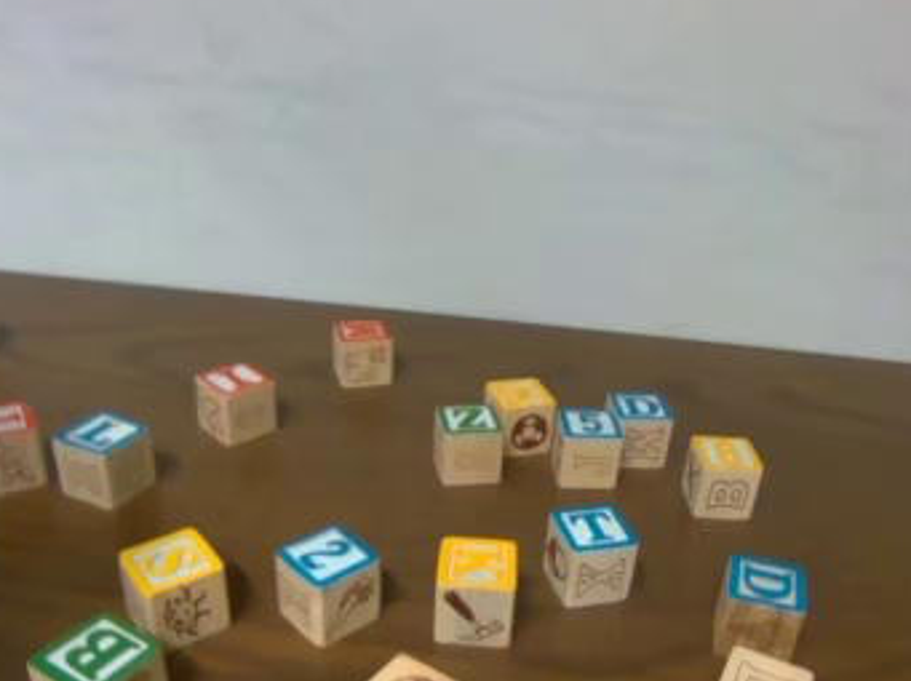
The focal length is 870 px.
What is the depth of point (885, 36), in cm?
52.0
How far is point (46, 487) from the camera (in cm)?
39.8
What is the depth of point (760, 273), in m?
0.598
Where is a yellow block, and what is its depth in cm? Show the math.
Location: (476, 562)
Edge pixels: (439, 563), (516, 563)
Size in the image = 516 - 439 = 77 px
Actual size ≈ 3.0 cm
Depth = focal length * actual size / size in the image = 870 * 3.0 / 77 = 33.9 cm
